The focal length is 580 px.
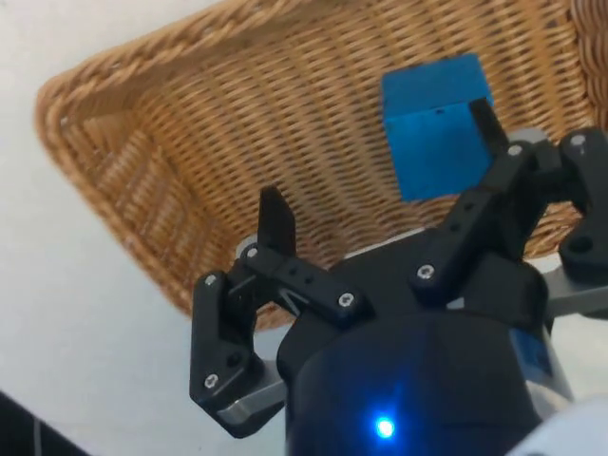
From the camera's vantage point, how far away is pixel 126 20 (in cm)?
31.7

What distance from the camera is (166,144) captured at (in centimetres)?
35.4

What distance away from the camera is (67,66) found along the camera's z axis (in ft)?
1.11

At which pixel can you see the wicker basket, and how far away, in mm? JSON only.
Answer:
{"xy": [170, 142], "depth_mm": 353}

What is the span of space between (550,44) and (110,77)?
8.70 inches

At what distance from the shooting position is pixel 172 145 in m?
0.35

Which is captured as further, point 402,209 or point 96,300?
point 96,300

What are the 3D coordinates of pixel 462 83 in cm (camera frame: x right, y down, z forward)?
(7.3, -7.3, 27.3)

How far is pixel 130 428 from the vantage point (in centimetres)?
59.3

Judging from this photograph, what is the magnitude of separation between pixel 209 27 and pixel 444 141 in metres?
0.12

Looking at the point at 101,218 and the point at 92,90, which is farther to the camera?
the point at 101,218

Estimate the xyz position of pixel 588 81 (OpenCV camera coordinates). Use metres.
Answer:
(0.150, -0.084, 0.310)

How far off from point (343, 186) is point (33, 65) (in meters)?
0.20

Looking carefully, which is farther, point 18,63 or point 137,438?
point 137,438

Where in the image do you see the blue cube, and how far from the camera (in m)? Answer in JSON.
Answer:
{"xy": [437, 123], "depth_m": 0.267}

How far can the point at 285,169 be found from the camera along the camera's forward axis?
0.36 m

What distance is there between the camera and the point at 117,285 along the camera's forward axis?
1.493 feet

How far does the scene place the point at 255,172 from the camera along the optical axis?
362 millimetres

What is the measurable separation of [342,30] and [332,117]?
0.05 meters
